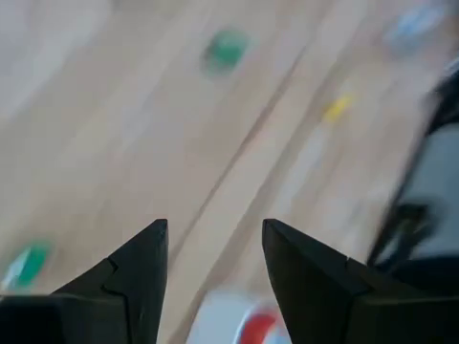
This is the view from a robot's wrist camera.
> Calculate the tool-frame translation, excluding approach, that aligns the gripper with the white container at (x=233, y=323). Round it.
It's 4 centimeters right and 19 centimeters down in the gripper's frame.
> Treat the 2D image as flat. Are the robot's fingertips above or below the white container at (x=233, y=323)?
In the 2D image, the robot's fingertips are above the white container at (x=233, y=323).
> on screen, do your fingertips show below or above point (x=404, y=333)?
In the image, the fingertips are above point (x=404, y=333).
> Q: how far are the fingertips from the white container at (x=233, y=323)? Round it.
Around 25 centimeters, I'd say.
